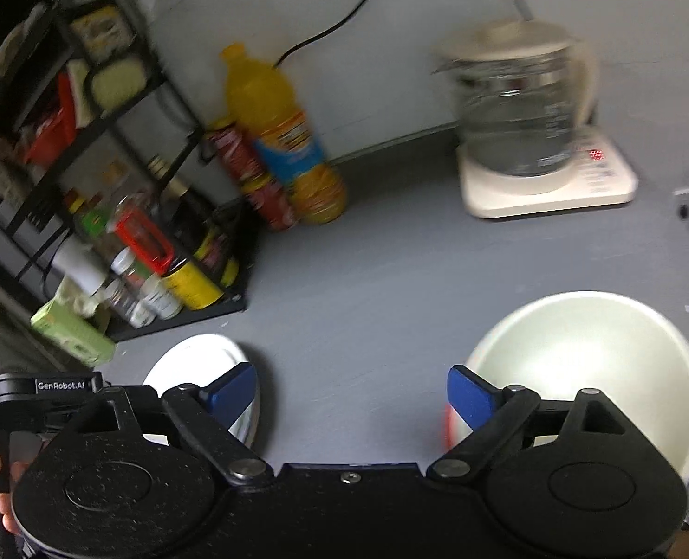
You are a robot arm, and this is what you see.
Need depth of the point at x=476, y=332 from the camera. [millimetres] around 299 millimetres
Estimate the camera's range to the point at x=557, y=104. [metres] around 0.239 metres
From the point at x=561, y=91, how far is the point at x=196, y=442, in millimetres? around 344 millimetres
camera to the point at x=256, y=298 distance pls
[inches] around 18.0 inches
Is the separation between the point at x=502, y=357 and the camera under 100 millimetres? no
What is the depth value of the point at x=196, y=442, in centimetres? around 6.3 centimetres
